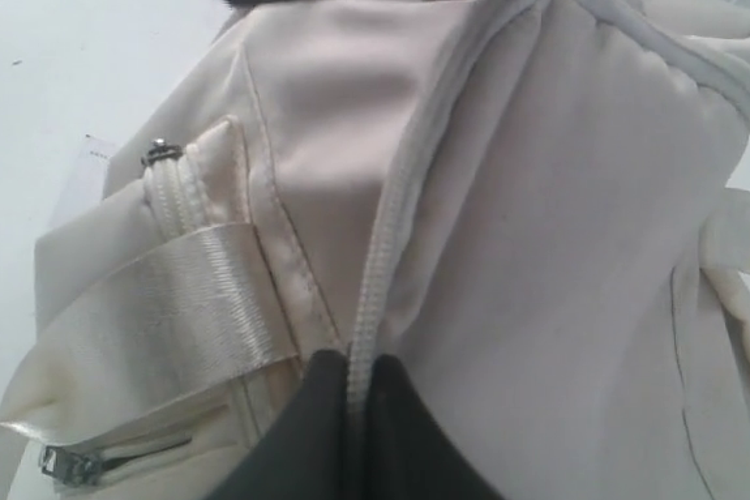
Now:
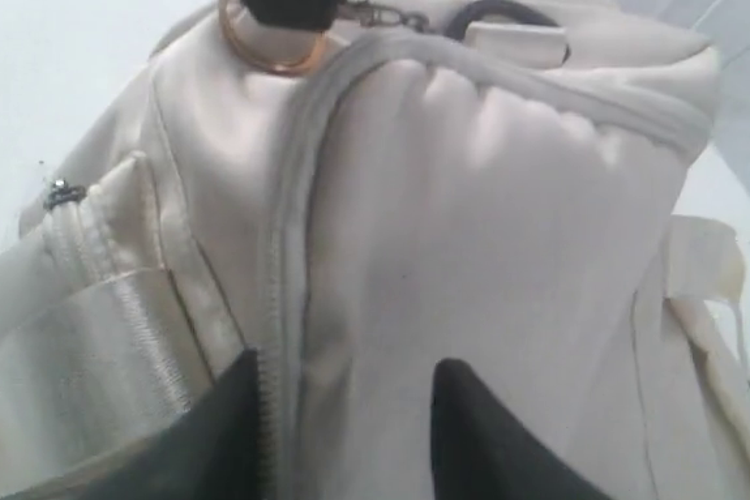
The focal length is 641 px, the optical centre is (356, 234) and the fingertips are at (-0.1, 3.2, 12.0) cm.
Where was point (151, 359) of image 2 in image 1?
[237, 306]
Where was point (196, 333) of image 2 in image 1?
[276, 286]
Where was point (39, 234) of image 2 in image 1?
[138, 187]
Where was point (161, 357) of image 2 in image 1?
[246, 304]
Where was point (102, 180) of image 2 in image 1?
[198, 140]
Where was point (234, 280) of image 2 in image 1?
[313, 236]
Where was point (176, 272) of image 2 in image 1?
[260, 227]
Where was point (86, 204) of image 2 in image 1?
[184, 161]
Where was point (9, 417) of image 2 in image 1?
[93, 362]
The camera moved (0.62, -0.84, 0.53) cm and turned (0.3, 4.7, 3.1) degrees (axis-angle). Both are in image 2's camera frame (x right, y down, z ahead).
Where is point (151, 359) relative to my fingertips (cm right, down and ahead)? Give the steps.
In image 1: (237, 306)
Lens distortion: small
Corrected for the turn = (237, 306) rotated by (-0.3, -4.7, -3.1) degrees = (186, 319)
Parallax in y = 319 − 359 = -40 px
Pixels from centre = 319 − 234 = 85 px
Depth = (focal length × move down − pixels from centre × move ahead) / parallax = (641 × (-0.84) − 85 × 0.53) / (-40) = (-538.44 − 45.05) / (-40) = -583.49 / (-40) = 14.6 cm
Right of the camera = (x − centre x) × depth / focal length = (151 − 356) × 14.6 / 641 = -4.7 cm
Down from the camera = (y − centre y) × depth / focal length = (359 − 234) × 14.6 / 641 = 2.8 cm
Offset = (right, down, depth) − fingertips = (-4.7, 2.8, 14.6) − (-0.1, 3.2, 12.0) = (-4.6, -0.4, 2.6) cm
Between the fingers? no
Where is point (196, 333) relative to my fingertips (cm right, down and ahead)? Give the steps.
In image 1: (276, 286)
Lens distortion: small
Corrected for the turn = (276, 286) rotated by (-0.3, -4.7, -3.1) degrees = (225, 296)
Parallax in y = 296 − 333 = -37 px
Pixels from centre = 296 − 234 = 62 px
Depth = (focal length × move down − pixels from centre × move ahead) / parallax = (641 × (-0.84) − 62 × 0.53) / (-37) = (-538.44 − 32.86) / (-37) = -571.3 / (-37) = 15.4 cm
Right of the camera = (x − centre x) × depth / focal length = (196 − 356) × 15.4 / 641 = -3.8 cm
Down from the camera = (y − centre y) × depth / focal length = (333 − 234) × 15.4 / 641 = 2.4 cm
Offset = (right, down, depth) − fingertips = (-3.8, 2.4, 15.4) − (-0.1, 3.2, 12.0) = (-3.7, -0.8, 3.4) cm
Between the fingers? no
